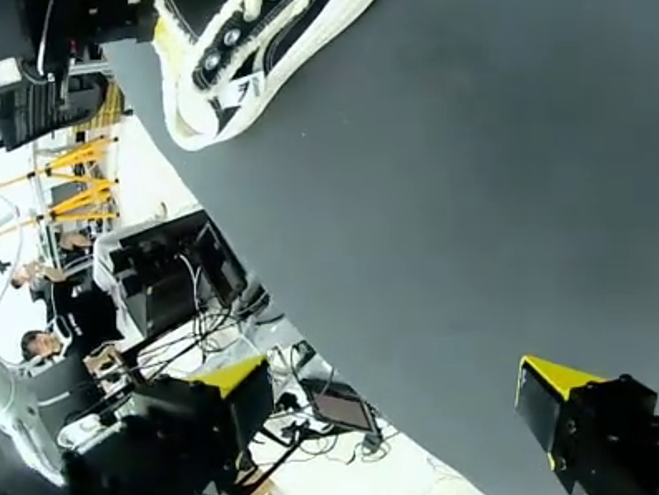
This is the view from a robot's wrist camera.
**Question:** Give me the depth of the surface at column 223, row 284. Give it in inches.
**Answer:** 46.1

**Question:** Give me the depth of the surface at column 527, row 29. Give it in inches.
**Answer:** 5.6

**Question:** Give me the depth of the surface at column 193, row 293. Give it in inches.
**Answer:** 55.4

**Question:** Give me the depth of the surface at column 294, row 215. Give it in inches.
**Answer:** 11.6

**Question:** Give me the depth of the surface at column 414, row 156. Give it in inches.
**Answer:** 8.4

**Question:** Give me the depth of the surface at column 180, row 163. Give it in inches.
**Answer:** 15.1

